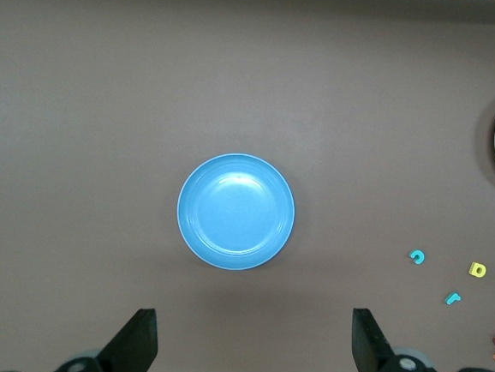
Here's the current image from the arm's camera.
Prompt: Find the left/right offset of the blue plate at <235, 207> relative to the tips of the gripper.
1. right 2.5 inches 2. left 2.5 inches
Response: 2

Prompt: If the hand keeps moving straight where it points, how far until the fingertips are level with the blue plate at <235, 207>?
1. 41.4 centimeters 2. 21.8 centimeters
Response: 1

